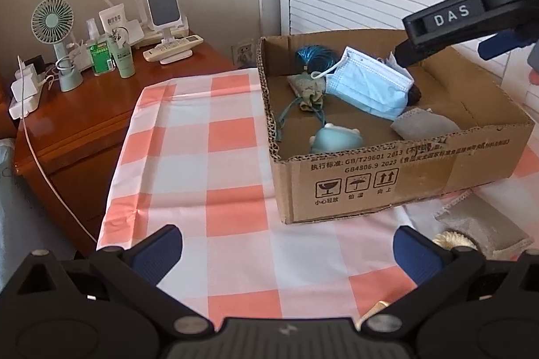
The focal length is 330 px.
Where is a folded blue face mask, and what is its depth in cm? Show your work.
Location: (369, 86)
Opposite edges: (352, 105), (374, 58)
Span in the image = √((374 - 352)² + (105 - 58)²) = 52 px
Actual span ≈ 5.9 cm
Distance = focal length · actual span / span in the image = 330 · 5.9 / 52 = 37.4 cm
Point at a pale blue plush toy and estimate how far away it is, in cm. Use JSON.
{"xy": [336, 139], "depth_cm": 27.4}
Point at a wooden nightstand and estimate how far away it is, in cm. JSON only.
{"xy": [84, 119], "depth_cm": 51.7}
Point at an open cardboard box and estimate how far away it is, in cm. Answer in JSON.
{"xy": [380, 181], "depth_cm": 25.9}
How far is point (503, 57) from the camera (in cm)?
46.6
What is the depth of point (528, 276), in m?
0.07
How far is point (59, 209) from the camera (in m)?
0.52
